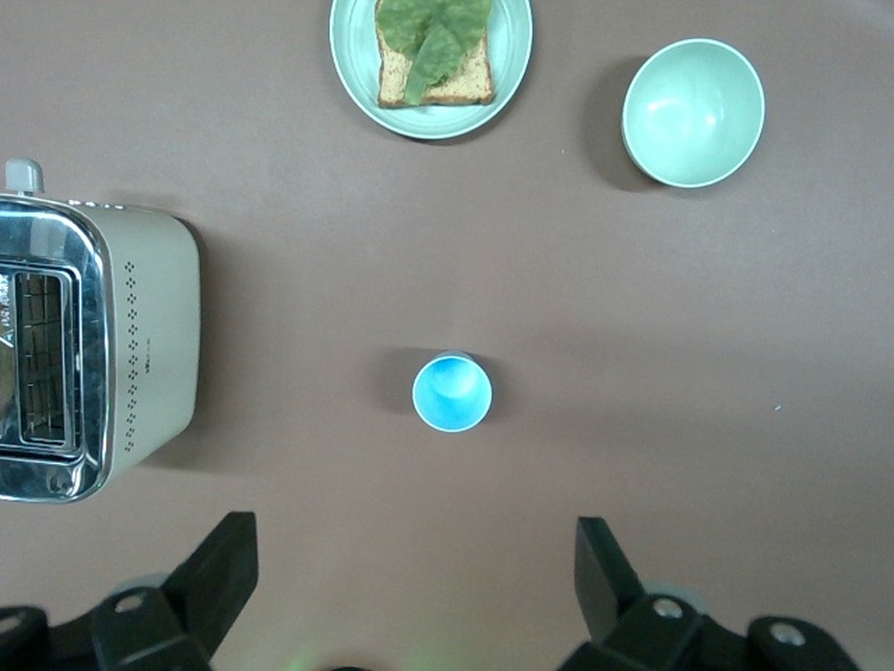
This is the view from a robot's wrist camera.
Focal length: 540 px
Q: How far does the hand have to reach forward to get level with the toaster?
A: 10.4 inches
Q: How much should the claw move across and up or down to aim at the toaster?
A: 10.5 inches to the left, then 3.6 inches up
